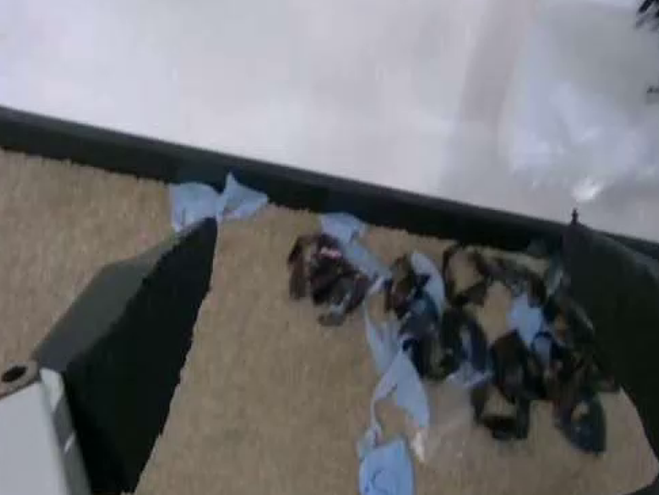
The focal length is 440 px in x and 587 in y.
Can you measure the point at (208, 149) to the point at (502, 190) (millimetres)? Roughly is fine.
323
Give the pixel coordinates of a black baseboard.
(327, 191)
